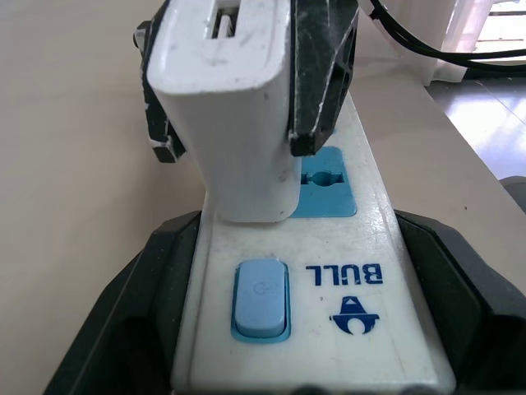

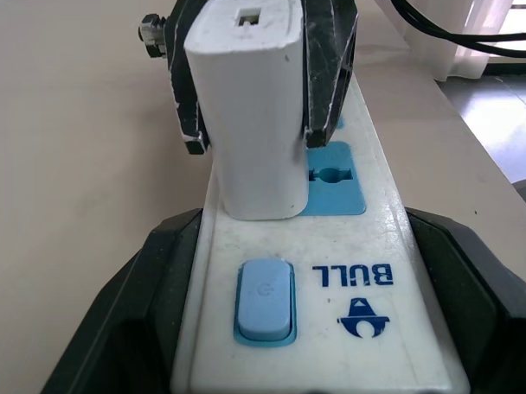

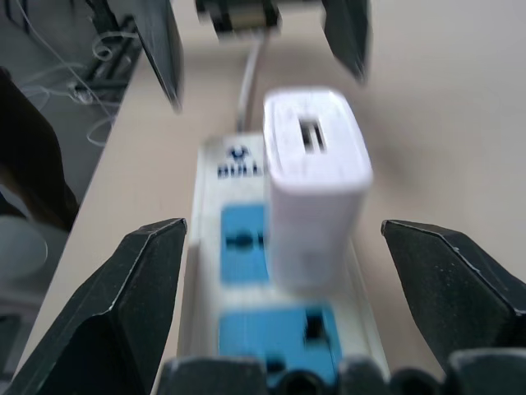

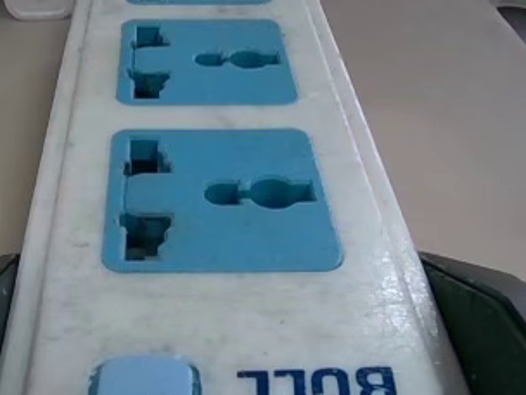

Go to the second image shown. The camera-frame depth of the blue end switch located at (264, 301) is 72 mm.
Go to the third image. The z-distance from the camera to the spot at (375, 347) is 94 mm.
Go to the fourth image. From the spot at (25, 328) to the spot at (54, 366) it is 8 mm.
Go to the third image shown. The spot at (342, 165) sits 83 mm from the camera.
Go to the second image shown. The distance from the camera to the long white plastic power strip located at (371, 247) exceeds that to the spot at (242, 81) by 20 mm.
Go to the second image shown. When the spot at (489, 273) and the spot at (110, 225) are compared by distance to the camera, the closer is the spot at (489, 273).
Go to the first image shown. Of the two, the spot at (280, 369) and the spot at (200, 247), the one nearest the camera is the spot at (280, 369).
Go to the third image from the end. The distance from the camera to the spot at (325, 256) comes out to 82 mm.
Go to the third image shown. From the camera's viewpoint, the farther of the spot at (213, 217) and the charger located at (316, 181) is the spot at (213, 217).
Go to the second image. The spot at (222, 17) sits 70 mm from the camera.
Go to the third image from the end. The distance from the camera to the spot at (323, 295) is 76 mm.
